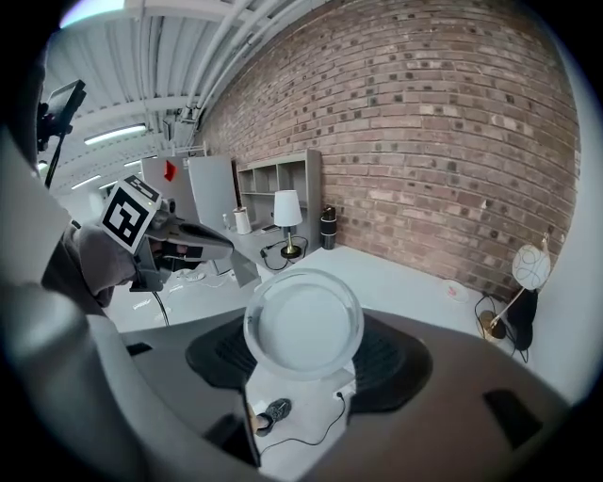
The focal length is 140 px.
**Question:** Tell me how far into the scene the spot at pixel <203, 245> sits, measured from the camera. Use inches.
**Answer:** 7.0 in

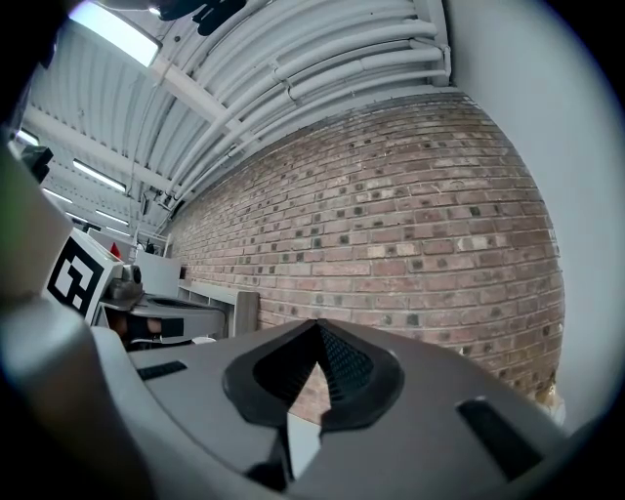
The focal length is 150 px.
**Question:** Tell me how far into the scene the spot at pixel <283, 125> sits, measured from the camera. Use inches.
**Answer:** 40.0 in

